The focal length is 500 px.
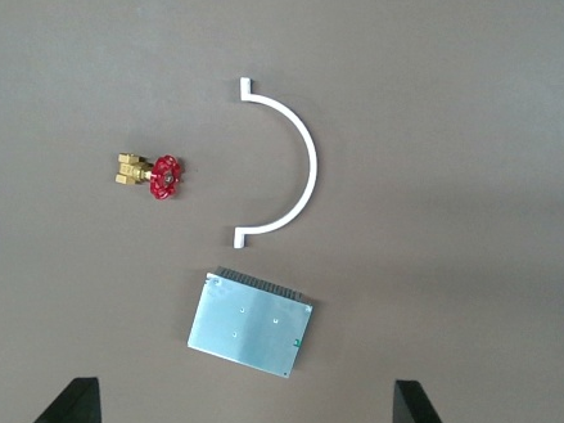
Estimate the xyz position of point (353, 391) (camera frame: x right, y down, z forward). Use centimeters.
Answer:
(9.3, 23.1, 63.6)

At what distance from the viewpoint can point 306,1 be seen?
565 millimetres

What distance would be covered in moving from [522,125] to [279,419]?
0.47 metres

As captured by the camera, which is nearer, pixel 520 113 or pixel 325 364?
pixel 520 113

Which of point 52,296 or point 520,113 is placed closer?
point 520,113

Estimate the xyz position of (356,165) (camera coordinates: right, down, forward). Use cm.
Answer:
(8.8, -5.4, 59.1)

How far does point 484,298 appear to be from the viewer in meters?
0.61

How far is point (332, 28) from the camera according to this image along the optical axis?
0.57m

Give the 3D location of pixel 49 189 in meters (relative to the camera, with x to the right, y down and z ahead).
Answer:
(-0.290, -0.027, 0.617)

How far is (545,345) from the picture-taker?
0.61m

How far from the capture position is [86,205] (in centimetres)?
61.7

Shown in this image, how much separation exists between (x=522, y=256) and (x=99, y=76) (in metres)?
0.55

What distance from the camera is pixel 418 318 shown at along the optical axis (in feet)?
2.02

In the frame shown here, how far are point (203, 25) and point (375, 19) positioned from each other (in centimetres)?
19.6

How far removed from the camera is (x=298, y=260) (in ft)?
2.01

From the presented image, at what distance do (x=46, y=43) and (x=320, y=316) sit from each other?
468mm

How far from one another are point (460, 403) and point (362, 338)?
0.15 meters

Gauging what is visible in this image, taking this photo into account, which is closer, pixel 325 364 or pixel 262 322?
pixel 262 322

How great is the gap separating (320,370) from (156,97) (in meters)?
0.40

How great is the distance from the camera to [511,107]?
0.57 metres

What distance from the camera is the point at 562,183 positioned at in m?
0.58
